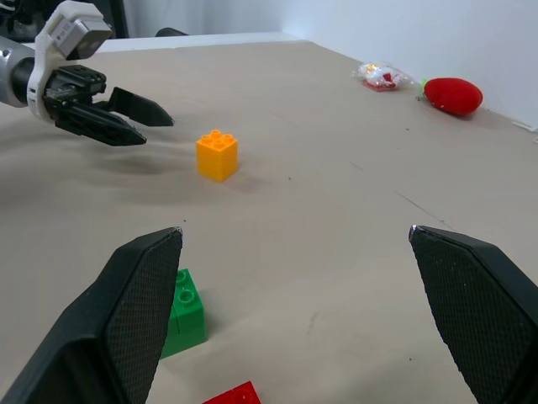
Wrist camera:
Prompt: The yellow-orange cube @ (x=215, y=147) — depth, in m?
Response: approx. 0.320 metres

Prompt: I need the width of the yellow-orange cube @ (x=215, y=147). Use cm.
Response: approx. 4.0 centimetres

